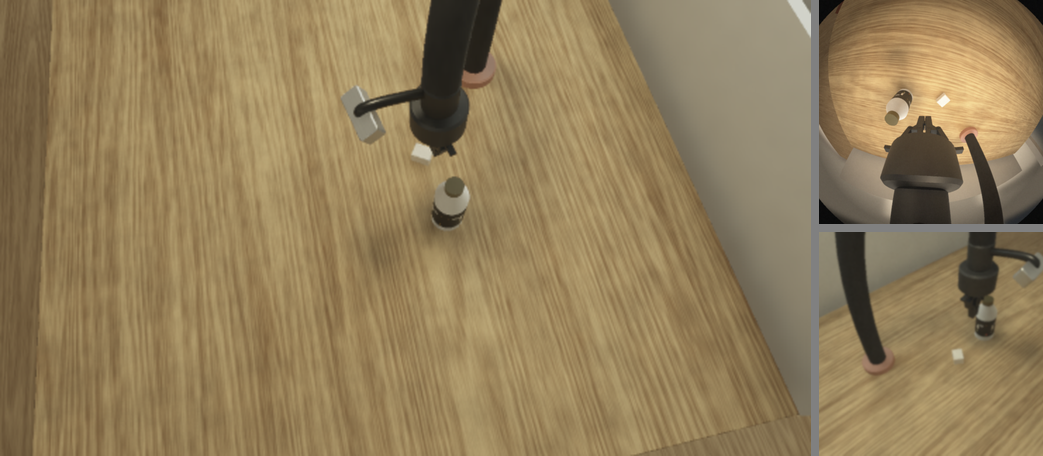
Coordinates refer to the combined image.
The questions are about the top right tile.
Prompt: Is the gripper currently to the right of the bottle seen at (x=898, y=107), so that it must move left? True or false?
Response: true

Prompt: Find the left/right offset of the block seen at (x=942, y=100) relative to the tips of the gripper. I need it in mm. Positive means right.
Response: +49

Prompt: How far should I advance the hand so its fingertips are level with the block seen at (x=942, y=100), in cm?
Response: 10.3

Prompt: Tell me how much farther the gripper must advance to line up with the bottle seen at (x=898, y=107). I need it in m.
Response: 0.020

